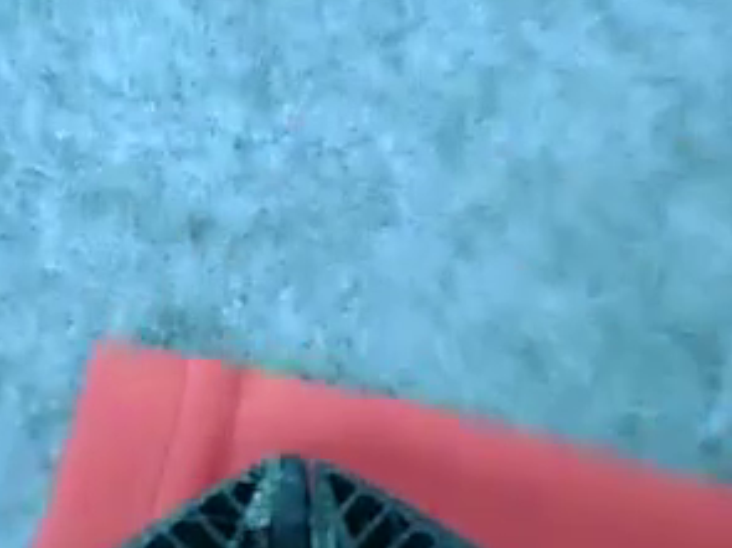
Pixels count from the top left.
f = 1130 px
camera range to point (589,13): 16.4 centimetres
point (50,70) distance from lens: 14.9 centimetres
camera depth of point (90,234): 14.6 centimetres
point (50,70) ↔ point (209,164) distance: 2.4 centimetres
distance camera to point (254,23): 15.5 centimetres
